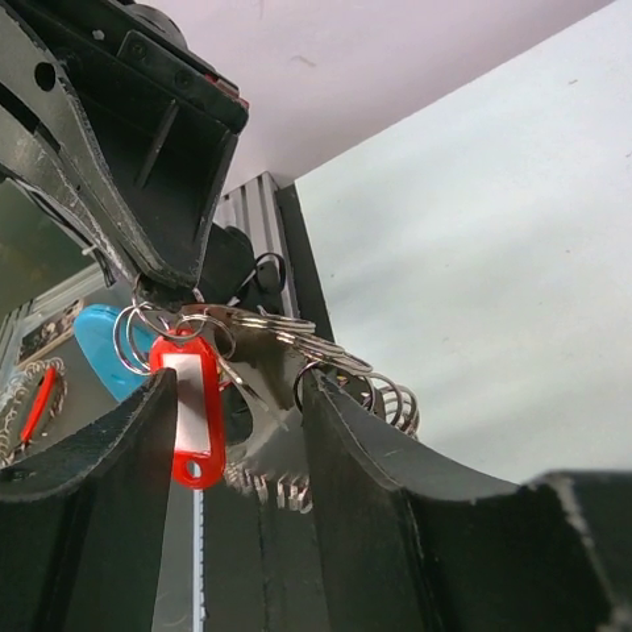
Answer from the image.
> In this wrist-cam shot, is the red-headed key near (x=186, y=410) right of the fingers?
no
